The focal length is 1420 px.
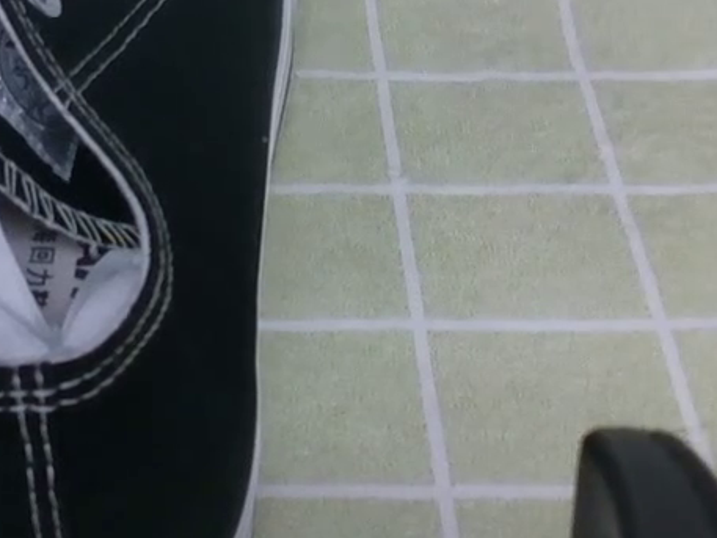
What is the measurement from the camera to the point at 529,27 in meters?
0.361

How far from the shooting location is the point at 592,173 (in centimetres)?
32.5

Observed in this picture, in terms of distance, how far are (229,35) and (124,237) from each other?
0.067 meters

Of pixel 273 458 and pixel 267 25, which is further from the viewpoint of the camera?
pixel 267 25

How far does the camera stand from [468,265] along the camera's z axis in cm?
30.2

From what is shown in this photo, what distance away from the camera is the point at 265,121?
0.943ft

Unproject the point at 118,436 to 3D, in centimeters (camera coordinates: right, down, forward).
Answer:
(-3.1, 2.2, 18.0)

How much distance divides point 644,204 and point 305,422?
9.7 centimetres

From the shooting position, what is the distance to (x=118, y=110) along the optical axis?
24.3 cm

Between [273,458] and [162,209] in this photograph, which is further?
[273,458]

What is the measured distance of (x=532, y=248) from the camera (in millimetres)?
307

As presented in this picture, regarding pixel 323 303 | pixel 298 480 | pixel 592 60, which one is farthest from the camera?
pixel 592 60

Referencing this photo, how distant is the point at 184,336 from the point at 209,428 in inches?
0.61

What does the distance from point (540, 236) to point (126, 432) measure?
14.7 centimetres

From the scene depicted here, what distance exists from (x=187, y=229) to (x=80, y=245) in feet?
0.117

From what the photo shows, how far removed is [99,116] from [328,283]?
0.244 feet

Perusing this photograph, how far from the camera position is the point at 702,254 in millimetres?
309

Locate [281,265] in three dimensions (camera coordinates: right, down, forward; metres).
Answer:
(-0.016, -0.001, 0.297)

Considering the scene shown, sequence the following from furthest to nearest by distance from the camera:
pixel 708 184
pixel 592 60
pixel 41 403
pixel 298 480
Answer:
pixel 592 60 > pixel 708 184 > pixel 298 480 > pixel 41 403

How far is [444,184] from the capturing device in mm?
319

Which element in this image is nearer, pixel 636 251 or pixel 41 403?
pixel 41 403

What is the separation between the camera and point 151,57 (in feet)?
0.858

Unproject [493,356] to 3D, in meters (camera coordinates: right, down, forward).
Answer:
(0.026, 0.017, 0.285)
